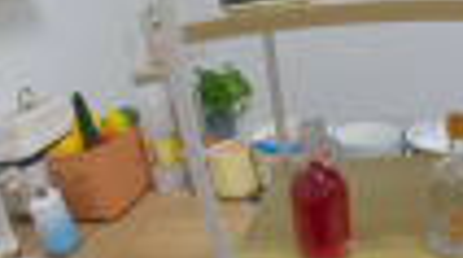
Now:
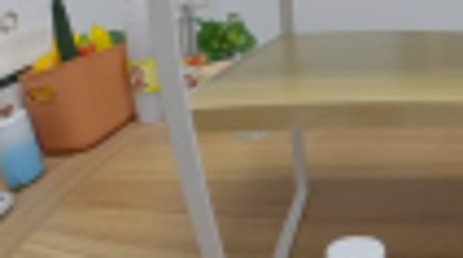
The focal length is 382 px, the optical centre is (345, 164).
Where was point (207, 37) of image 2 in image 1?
[207, 87]
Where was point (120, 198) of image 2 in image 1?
out of view
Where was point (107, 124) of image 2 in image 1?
[130, 196]
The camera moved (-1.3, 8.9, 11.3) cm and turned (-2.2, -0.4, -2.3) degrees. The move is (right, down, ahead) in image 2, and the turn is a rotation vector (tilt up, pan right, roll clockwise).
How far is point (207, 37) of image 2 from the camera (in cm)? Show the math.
In image 1: (207, 87)
Lens distortion: too large to triangulate
Depth by eye: about 124.8 cm
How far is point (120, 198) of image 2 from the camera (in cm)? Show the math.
In image 1: out of view, so can't triangulate
Depth by eye: about 38.7 cm
